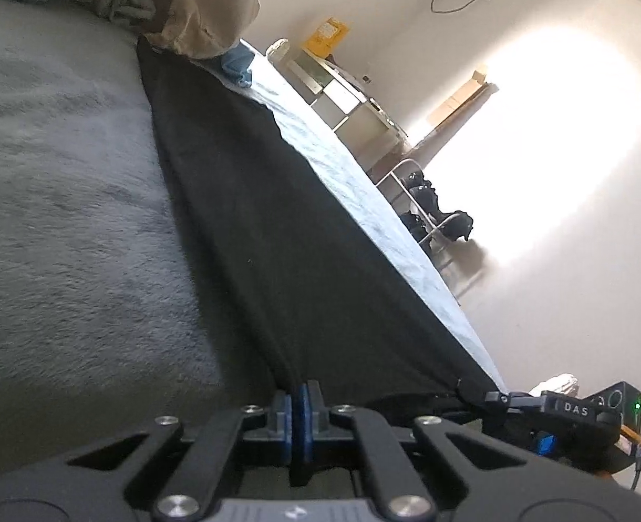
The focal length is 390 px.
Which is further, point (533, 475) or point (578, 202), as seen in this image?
point (578, 202)

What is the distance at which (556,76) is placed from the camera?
1807 mm

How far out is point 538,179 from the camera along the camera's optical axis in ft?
5.742

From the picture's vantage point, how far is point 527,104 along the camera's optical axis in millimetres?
1876

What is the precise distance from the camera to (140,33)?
402mm

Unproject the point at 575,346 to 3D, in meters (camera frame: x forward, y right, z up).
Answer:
(1.456, 1.155, -0.358)

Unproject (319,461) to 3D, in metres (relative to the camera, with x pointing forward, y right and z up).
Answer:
(0.092, 0.000, -0.052)

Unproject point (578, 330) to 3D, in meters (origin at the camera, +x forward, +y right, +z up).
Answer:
(1.466, 1.172, -0.289)

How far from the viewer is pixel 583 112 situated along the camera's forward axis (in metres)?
1.678

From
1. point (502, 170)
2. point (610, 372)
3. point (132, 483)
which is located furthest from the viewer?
point (502, 170)

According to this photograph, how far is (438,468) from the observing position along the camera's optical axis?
7.1cm

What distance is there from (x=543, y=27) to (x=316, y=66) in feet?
5.084

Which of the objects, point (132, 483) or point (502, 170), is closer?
point (132, 483)

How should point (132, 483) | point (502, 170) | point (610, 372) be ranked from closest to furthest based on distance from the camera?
point (132, 483)
point (610, 372)
point (502, 170)

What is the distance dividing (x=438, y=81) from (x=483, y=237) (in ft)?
3.616

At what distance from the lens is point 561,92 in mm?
1776

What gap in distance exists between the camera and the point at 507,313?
5.512 feet

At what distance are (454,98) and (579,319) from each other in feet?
4.560

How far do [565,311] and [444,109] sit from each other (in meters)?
1.291

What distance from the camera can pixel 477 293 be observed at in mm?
1790

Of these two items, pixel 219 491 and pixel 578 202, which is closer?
pixel 219 491

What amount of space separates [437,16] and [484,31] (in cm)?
41.9

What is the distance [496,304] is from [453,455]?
72.84 inches
